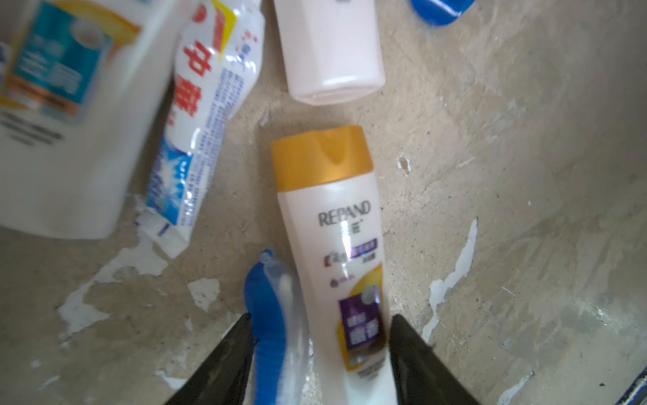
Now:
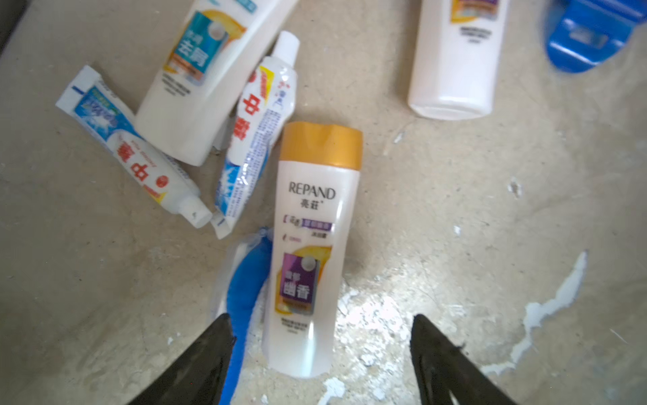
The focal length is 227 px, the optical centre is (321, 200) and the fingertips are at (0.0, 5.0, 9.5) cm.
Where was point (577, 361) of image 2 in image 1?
[479, 325]
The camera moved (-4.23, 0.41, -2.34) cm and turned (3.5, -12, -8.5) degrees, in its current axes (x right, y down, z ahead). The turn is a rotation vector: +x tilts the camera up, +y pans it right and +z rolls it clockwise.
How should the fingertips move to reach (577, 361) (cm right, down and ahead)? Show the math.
Same point in image 1: (479, 325)
Lens distortion: small
With the camera's turn undone = (479, 325) rotated by (-3.5, 12, 8.5) degrees = (544, 402)
Disparity in y = 402 − 361 = 41 px
Pixels from centre = 402 − 200 = 202 px
Depth = (focal length × move down − pixels from centre × move ahead) ÷ disparity = (227 × 0.41 − 202 × (-2.34)) ÷ 41 = (93.07 − (-472.68)) ÷ 41 = 565.75 ÷ 41 = 13.8 cm
Right of the camera ≈ 15.6 cm
Down from the camera ≈ 9.2 cm
Offset = (right, down, depth) − fingertips = (15.6, 9.2, 13.8) − (0.0, 5.0, 9.5) = (15.6, 4.2, 4.3) cm
Between the fingers? no
